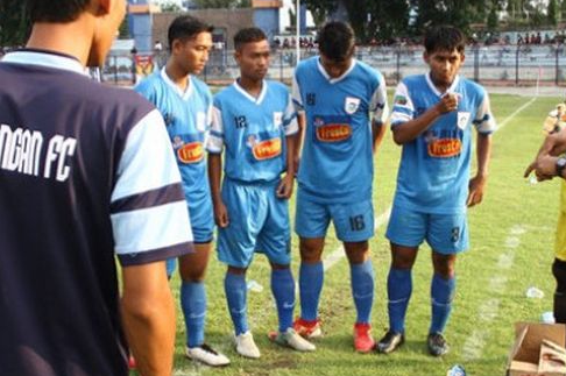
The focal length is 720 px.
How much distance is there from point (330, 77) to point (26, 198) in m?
3.67

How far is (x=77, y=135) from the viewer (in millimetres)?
1653

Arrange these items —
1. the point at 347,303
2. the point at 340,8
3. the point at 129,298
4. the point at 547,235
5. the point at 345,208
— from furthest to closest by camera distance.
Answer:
the point at 340,8
the point at 547,235
the point at 347,303
the point at 345,208
the point at 129,298

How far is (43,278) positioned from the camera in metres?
1.75

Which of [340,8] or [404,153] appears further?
[340,8]

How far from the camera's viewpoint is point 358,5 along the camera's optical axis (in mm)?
53427

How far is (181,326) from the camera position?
554 cm

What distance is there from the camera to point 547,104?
78.7 feet

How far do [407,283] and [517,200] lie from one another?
16.9ft

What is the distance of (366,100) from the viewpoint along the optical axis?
5130mm

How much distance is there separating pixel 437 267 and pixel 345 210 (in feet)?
2.46

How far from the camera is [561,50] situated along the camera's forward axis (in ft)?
118

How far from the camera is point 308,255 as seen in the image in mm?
5268

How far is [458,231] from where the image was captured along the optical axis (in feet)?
16.2

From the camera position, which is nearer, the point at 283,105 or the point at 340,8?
the point at 283,105

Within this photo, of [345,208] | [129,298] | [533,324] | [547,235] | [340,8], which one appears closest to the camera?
[129,298]

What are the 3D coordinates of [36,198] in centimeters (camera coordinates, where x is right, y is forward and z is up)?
(-58, 170, -2)

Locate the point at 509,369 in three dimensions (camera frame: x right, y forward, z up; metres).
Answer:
(1.26, 4.04, -1.01)

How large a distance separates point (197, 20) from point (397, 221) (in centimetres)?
193

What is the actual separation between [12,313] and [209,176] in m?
3.26

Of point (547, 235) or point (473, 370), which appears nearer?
point (473, 370)

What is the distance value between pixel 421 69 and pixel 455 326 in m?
33.0

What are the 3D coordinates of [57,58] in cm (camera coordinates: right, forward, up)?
(-54, 174, 31)
